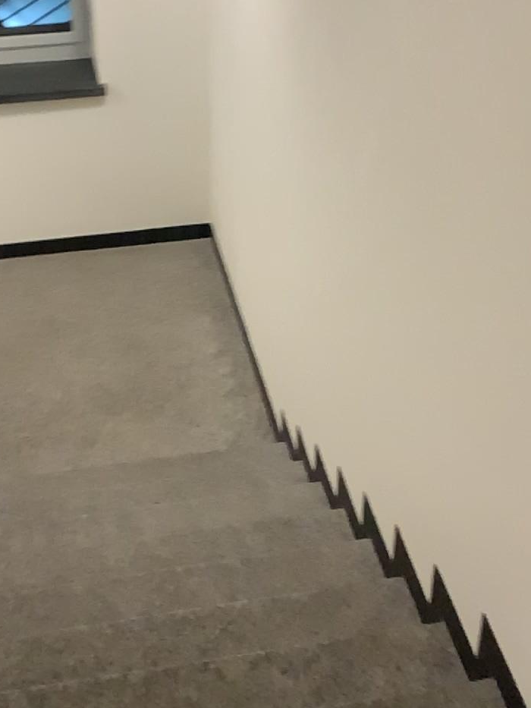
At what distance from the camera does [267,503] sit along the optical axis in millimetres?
4309

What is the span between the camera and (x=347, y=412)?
12.8 ft

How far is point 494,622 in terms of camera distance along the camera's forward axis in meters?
2.82

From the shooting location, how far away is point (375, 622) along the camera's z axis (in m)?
3.25

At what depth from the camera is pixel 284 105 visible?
4.22 meters

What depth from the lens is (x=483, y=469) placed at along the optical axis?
2.75 m

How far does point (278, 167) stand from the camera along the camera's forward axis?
4.42 metres

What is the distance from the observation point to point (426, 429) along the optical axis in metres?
3.11

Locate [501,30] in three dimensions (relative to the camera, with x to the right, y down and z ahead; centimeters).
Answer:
(45, -62, 230)

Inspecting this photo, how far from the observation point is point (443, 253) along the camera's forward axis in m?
2.81

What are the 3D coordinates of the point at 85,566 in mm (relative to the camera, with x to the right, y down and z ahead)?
(-562, 655, 3838)
